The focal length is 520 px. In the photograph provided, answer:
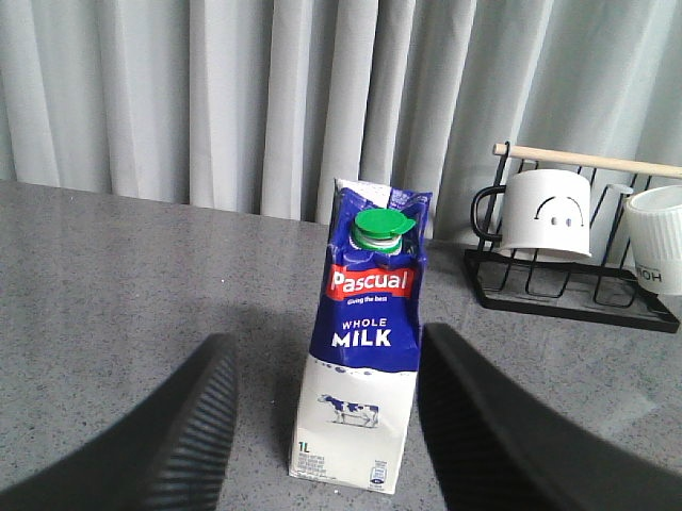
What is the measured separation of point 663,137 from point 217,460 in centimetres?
78.1

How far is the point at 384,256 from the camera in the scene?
0.30 meters

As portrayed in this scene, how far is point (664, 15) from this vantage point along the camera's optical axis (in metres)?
0.64

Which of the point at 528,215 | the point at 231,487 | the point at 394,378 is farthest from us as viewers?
the point at 528,215

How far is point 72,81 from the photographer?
72.8 cm

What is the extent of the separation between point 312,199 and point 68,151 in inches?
14.25

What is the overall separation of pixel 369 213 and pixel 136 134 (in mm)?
528

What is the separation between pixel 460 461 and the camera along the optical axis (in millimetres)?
88

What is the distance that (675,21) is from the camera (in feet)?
2.15

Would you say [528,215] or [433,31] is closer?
[528,215]

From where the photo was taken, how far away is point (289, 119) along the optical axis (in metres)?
0.71

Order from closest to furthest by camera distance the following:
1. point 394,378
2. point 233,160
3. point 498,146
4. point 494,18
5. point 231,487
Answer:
1. point 394,378
2. point 231,487
3. point 498,146
4. point 494,18
5. point 233,160

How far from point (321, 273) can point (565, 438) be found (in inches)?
22.27

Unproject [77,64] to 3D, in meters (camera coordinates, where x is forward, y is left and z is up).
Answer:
(0.716, 0.359, 0.228)

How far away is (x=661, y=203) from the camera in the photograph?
553mm

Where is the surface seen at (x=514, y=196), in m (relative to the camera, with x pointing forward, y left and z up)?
(0.570, -0.188, 0.039)

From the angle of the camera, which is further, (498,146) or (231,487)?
(498,146)

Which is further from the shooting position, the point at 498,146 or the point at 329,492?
the point at 498,146

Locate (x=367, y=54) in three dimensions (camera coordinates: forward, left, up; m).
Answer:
(0.672, -0.033, 0.227)

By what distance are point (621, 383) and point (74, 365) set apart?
50.2cm

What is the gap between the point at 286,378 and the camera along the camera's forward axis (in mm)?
457

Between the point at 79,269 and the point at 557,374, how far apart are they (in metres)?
0.51

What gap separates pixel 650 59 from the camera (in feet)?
2.17
